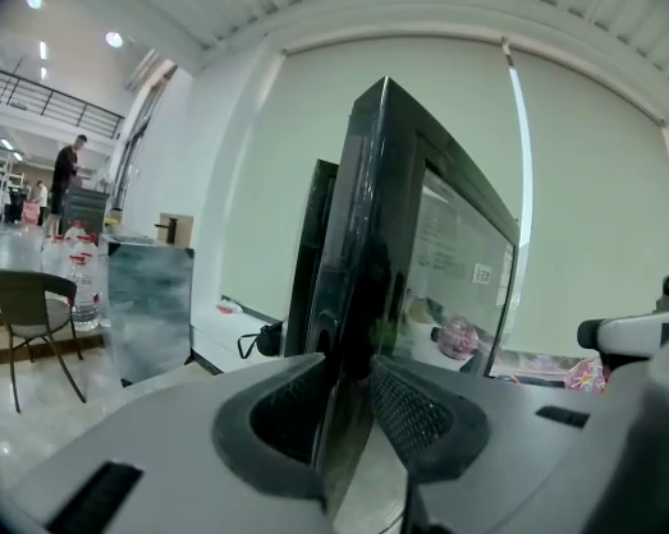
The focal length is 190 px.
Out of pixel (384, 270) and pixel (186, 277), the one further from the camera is pixel (186, 277).
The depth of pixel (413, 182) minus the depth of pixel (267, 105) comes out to -106.5 centimeters.
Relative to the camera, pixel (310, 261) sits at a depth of 23.4 centimeters.
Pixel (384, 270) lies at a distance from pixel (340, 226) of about 3.6 centimeters.
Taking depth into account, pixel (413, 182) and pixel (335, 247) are 6.4 centimeters apart.
